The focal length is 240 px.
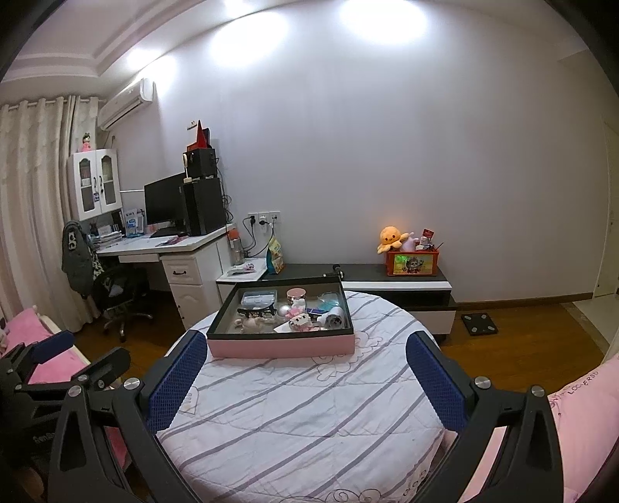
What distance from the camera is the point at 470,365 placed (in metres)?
1.067

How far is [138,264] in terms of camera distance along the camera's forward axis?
1974 mm

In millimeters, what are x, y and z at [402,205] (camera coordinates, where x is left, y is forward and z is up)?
(-642, 1444, 395)

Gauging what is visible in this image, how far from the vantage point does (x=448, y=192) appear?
1333 millimetres

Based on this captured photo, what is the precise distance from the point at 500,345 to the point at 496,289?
523mm

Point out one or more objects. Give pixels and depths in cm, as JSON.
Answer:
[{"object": "low black-topped cabinet", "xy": [364, 273], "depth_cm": 147.3}]

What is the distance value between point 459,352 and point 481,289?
24.46 inches

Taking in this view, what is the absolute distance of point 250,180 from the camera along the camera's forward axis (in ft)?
5.276

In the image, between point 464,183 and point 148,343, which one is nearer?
point 464,183

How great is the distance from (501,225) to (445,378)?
1.879 metres

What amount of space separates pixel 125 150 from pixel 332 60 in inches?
84.24

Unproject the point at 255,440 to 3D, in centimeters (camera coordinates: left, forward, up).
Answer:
(6.7, 25.7, -23.9)

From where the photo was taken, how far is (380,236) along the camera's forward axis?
4.717 ft

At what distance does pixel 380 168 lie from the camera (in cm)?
139.2

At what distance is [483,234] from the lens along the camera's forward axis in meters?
1.356

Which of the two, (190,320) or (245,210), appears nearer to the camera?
(190,320)

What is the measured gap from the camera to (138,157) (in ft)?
5.716
